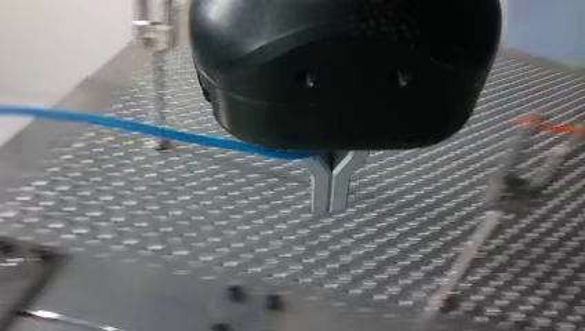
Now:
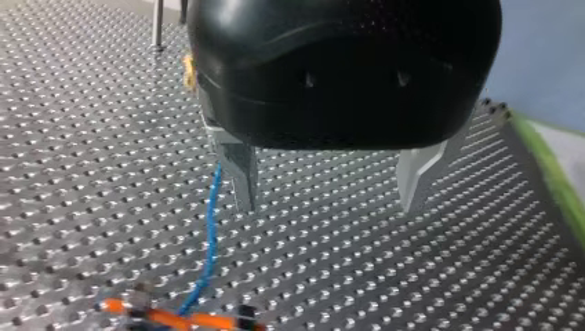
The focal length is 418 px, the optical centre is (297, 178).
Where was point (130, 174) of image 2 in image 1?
hidden
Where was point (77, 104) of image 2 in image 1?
hidden
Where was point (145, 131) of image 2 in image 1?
hidden
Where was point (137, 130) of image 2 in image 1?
hidden
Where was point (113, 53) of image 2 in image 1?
hidden
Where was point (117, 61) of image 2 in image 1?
hidden
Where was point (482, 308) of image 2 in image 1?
out of view
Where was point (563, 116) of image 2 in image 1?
out of view
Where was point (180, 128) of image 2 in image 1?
hidden
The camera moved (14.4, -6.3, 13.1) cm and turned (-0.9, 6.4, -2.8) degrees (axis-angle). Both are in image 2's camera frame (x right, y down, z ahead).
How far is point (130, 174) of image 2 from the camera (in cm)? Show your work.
Same point in image 1: hidden, so can't triangulate
Depth by eye: about 37.6 cm
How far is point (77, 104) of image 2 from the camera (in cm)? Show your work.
Same point in image 1: hidden, so can't triangulate
Depth by eye: about 43.2 cm
